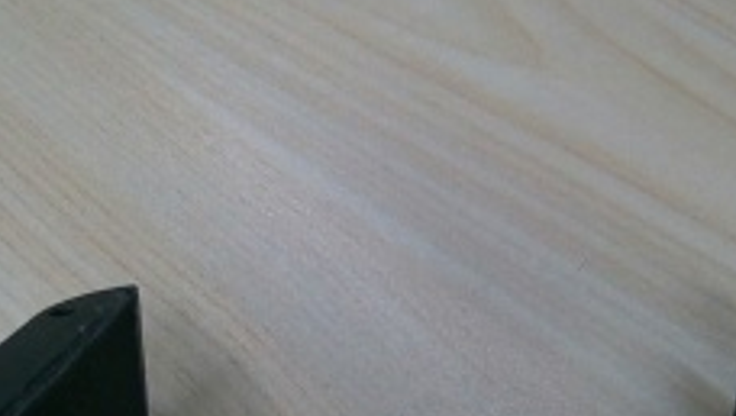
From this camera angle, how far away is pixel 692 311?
4.32 inches

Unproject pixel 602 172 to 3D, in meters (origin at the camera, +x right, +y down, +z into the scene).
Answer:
(0.041, -0.006, 0.124)

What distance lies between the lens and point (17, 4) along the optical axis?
0.485ft

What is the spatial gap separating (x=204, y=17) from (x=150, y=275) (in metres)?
0.059

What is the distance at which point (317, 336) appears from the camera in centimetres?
10.7

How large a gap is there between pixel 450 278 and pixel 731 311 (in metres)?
0.045

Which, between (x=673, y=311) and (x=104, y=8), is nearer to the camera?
(x=673, y=311)

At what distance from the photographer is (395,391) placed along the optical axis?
4.04 inches

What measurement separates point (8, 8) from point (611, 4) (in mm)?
124

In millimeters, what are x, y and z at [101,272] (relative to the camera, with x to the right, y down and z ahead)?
(-43, 11, 114)

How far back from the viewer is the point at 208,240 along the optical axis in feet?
0.384

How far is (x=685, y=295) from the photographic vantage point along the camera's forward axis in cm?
11.1

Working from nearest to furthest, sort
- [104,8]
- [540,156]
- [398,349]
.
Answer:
[398,349], [540,156], [104,8]

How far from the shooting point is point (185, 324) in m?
0.109

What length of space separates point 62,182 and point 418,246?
0.206ft

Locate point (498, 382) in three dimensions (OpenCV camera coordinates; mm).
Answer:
(20, 26, 103)

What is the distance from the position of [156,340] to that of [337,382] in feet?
0.095

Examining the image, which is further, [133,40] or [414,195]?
[133,40]

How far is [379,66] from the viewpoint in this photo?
0.138 m

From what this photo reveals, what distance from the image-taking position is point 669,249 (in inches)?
4.56

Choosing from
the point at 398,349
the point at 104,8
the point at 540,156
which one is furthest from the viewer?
the point at 104,8
